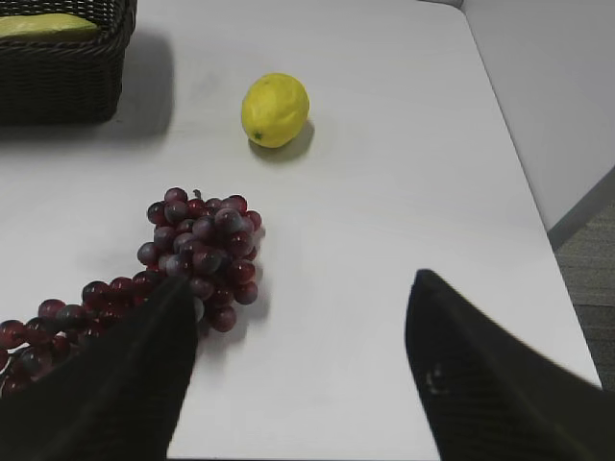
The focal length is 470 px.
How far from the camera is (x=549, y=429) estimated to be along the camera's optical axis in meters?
0.060

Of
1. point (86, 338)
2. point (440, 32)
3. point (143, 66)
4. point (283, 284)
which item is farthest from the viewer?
point (440, 32)

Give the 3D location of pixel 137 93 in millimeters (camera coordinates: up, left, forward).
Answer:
(120, 172, 475)

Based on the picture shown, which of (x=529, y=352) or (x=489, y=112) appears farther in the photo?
(x=489, y=112)

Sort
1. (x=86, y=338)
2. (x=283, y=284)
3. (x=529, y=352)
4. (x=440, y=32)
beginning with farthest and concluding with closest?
(x=440, y=32), (x=283, y=284), (x=86, y=338), (x=529, y=352)

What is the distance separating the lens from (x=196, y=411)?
12.15 inches

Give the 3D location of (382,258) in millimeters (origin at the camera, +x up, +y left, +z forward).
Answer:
(-38, -61, 393)

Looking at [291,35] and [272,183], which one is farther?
[291,35]

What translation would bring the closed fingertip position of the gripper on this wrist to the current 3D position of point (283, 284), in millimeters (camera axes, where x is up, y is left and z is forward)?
(-31, 19, 248)

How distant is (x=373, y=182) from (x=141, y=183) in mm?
208

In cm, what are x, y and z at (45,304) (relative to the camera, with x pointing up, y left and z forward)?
(-5.9, 16.9, 30.5)

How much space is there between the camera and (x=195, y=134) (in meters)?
0.452

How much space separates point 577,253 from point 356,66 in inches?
46.71

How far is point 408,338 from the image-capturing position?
12.1 centimetres

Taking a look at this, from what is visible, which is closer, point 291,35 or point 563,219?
point 563,219

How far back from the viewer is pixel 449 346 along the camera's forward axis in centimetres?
9.5

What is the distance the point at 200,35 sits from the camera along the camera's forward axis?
1.781 ft

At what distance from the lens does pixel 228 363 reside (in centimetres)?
32.9

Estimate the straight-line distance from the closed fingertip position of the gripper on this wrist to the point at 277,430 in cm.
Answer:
22.0

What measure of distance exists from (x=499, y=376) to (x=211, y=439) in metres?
0.269

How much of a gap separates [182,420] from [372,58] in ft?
1.420

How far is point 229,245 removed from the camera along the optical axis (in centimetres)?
31.6

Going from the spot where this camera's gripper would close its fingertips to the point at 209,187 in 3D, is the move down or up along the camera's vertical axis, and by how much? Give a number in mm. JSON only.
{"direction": "up", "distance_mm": 48}

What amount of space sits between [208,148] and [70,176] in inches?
4.68

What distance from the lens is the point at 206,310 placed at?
320mm

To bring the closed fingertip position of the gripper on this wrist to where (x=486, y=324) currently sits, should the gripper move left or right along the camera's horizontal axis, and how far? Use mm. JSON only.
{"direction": "right", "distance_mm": 36}

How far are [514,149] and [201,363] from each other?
373 millimetres
